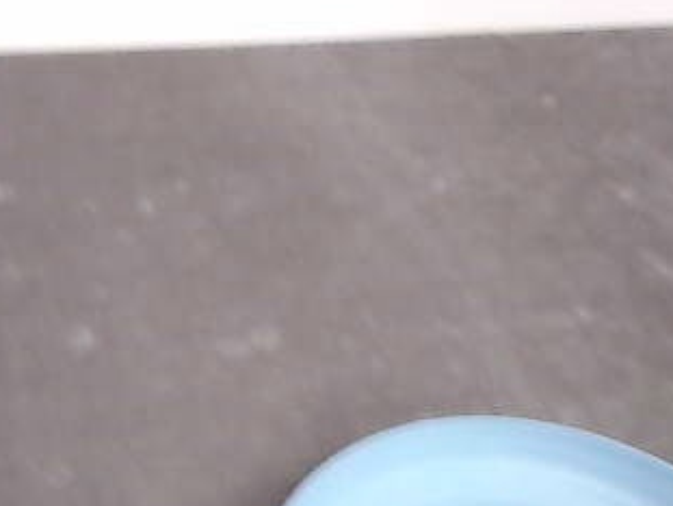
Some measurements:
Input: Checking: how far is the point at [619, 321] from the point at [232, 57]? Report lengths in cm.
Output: Around 37 cm.
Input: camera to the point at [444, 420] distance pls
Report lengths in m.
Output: The point at [444, 420] sits about 0.39 m away.
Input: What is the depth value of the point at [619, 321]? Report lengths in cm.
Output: It's 52 cm away.
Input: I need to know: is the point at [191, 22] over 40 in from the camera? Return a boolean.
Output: False
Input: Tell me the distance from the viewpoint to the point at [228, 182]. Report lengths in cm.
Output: It's about 59 cm away.
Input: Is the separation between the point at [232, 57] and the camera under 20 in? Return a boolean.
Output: False
